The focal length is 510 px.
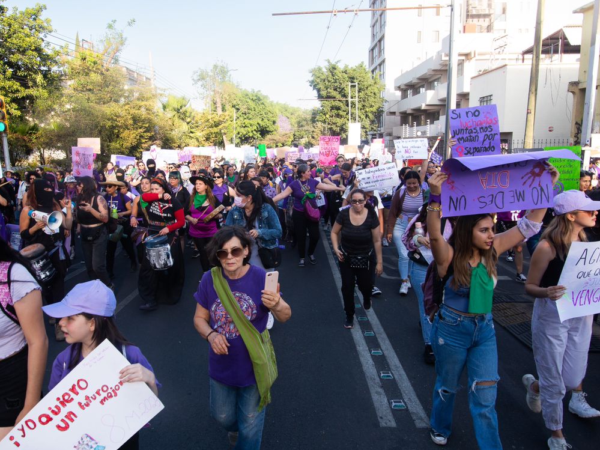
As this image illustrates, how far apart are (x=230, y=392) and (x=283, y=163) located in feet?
82.6

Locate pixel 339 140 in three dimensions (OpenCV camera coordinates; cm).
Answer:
(158, -345, 2122)

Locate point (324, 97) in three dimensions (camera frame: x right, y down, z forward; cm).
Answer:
(289, -1542, 6229)

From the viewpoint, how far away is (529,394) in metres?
4.34

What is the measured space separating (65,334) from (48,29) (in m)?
32.1

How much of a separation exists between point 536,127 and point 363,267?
2705 centimetres

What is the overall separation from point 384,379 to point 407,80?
49.6 meters

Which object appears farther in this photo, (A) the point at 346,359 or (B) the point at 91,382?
(A) the point at 346,359

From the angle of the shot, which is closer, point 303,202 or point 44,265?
point 44,265

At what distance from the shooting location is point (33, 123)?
29253 mm

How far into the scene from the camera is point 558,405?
3.70m

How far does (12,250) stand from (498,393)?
4219 mm

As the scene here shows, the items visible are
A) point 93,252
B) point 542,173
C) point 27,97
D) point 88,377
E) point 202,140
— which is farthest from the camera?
point 202,140

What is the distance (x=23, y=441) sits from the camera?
222 cm

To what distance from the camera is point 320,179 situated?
468 inches

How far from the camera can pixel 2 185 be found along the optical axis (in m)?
9.46

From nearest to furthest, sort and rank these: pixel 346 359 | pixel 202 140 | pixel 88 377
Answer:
pixel 88 377 → pixel 346 359 → pixel 202 140

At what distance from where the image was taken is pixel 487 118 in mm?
6668

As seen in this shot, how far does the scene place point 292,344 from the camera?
19.2 feet

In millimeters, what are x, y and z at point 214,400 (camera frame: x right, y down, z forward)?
(-552, 1131, 3223)

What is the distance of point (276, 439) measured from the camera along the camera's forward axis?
3896 mm

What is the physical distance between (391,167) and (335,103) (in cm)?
5389

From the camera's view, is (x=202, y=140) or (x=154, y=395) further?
(x=202, y=140)
